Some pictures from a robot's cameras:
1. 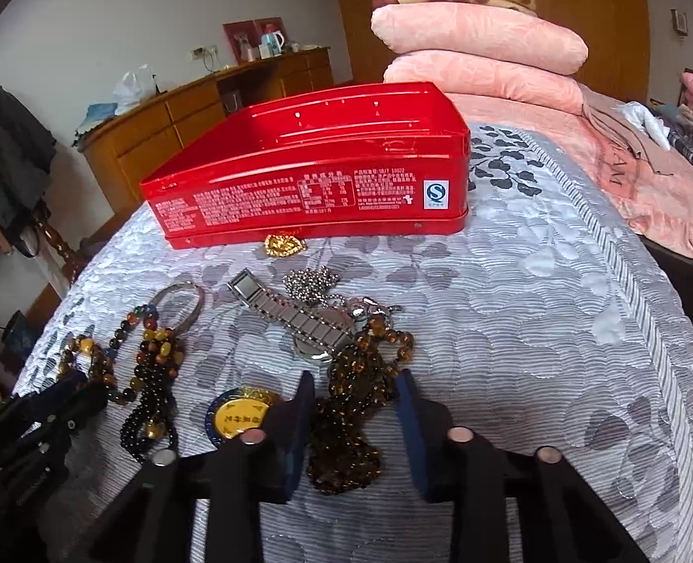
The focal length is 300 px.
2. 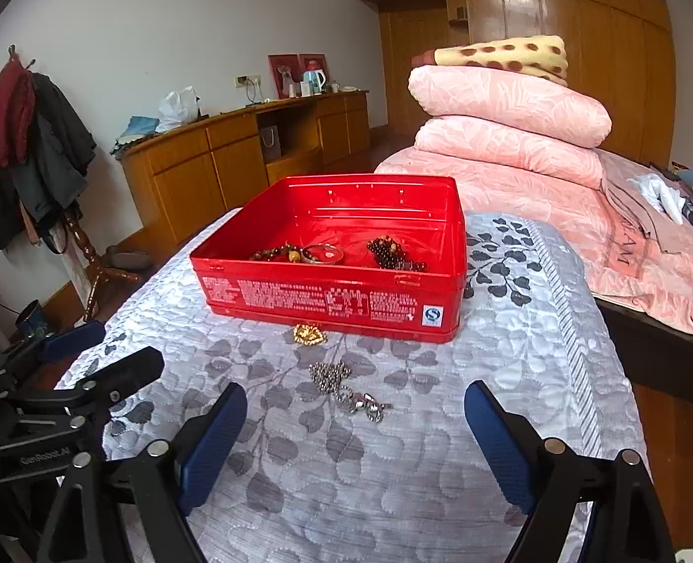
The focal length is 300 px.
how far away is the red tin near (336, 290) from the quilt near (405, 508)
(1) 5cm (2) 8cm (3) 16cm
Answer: 3
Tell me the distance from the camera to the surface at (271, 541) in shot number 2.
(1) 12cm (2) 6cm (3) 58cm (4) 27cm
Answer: 1
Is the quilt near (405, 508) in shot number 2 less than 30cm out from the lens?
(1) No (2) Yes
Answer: 2
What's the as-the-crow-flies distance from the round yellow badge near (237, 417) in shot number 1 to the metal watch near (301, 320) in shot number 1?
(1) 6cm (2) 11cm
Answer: 1
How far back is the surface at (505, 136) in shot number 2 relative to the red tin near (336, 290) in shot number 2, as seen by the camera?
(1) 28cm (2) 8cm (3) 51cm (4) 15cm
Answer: 3
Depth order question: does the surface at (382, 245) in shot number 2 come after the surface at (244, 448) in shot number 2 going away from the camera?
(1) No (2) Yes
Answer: 2
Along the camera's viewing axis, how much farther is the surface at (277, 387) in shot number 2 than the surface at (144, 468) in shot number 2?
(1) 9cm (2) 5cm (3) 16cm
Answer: 3
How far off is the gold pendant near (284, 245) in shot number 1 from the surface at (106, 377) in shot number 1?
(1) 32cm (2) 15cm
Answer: 2
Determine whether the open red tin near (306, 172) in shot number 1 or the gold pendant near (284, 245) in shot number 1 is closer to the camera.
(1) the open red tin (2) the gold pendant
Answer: 1
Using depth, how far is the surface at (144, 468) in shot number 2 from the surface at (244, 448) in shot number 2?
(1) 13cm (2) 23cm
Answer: 1
